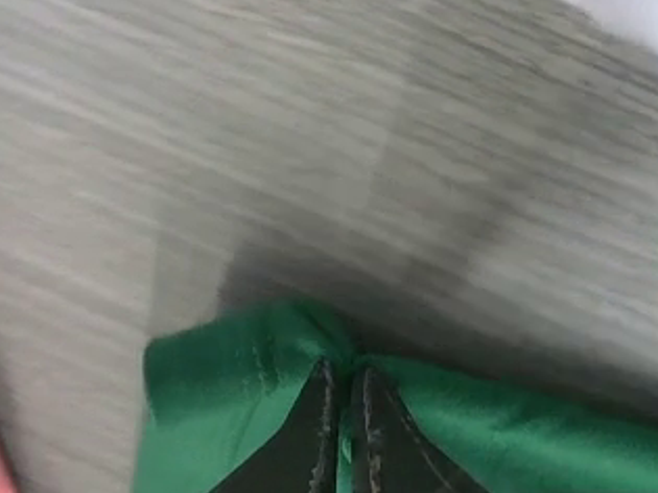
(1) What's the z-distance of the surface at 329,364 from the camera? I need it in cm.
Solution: 15.1
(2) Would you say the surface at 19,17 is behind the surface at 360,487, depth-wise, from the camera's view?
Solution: yes
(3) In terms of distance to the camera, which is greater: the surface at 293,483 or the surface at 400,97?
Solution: surface at 400,97
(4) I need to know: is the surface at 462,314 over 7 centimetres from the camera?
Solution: yes
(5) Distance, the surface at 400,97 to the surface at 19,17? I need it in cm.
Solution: 6.8
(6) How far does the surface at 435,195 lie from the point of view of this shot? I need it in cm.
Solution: 13.7
